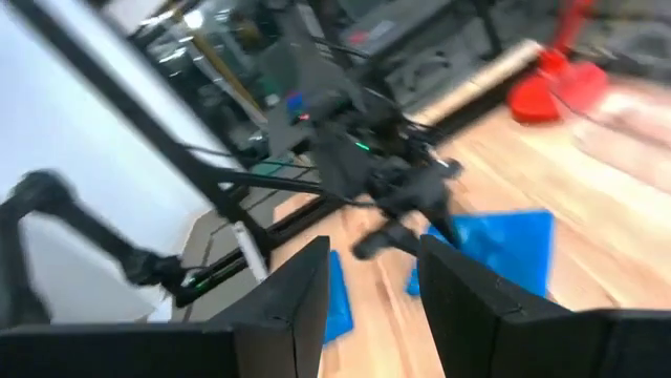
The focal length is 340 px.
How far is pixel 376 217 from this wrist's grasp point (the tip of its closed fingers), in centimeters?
54.6

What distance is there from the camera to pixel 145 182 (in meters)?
3.202

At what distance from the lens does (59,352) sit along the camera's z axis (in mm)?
35

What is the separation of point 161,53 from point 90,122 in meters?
0.978

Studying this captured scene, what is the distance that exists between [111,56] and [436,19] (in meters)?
3.337

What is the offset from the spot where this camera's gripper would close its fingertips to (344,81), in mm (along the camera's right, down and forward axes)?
(-6, -153, 308)

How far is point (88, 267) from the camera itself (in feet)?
7.536

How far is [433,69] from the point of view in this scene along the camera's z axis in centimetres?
323.4

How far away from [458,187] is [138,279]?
678 mm

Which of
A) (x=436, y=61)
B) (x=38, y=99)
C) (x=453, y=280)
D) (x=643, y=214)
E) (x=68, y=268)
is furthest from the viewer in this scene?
(x=436, y=61)

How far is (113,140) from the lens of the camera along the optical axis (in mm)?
3033

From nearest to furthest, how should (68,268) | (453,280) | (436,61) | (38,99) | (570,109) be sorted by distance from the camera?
(453,280), (570,109), (68,268), (38,99), (436,61)

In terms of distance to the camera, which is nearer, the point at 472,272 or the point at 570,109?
the point at 472,272

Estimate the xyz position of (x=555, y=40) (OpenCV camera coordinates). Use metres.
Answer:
(0.352, -0.246, 0.551)

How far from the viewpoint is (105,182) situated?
287.0 centimetres

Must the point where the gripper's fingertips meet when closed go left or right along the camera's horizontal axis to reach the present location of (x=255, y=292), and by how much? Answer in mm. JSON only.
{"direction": "left", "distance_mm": 28}

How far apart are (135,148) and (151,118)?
3046 mm

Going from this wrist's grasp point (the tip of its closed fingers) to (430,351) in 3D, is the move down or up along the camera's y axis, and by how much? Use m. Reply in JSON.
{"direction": "down", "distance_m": 0.172}

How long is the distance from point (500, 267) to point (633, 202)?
175 mm

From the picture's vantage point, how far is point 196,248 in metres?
3.359

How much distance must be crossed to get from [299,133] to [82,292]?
2126mm

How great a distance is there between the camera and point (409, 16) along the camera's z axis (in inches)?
42.59

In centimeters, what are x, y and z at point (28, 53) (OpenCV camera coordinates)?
(-247.5, -109.1, 266.5)

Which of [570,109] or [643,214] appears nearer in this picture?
[643,214]

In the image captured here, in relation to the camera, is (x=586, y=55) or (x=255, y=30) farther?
(x=255, y=30)

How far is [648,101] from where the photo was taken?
1.595 ft

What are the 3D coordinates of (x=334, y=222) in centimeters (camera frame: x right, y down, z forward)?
(-1.2, 6.7, 72.7)
